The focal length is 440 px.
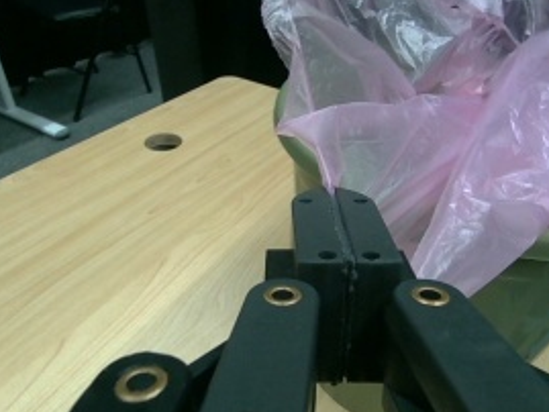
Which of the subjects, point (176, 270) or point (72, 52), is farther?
point (72, 52)

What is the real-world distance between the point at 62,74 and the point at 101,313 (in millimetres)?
2391

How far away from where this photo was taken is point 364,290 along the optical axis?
8.2 centimetres

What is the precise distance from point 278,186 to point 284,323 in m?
0.459

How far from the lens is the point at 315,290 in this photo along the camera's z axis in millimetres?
75

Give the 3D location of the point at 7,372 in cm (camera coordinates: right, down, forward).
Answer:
(-19.3, 12.1, 32.4)

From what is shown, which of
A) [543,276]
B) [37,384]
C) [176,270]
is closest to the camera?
[543,276]

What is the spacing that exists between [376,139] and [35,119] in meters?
2.119

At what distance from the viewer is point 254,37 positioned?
151.2 cm

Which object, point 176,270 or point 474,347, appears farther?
point 176,270

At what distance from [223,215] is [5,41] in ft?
7.067

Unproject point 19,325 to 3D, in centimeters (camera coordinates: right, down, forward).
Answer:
(-20.2, 9.5, 35.6)

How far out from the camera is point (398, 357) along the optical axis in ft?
0.247

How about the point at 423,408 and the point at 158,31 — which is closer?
the point at 423,408

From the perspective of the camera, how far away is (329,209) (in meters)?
0.106

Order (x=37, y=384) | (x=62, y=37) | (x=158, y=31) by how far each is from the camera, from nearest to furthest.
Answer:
(x=37, y=384) → (x=158, y=31) → (x=62, y=37)

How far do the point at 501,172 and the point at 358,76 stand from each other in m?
0.057

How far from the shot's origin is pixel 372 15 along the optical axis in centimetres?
15.6

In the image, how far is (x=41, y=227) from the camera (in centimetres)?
45.2

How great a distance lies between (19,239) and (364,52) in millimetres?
408

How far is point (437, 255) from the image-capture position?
0.127m

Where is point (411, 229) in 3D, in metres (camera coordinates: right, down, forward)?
(0.045, 0.008, 0.145)

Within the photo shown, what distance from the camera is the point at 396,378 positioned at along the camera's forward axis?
76mm
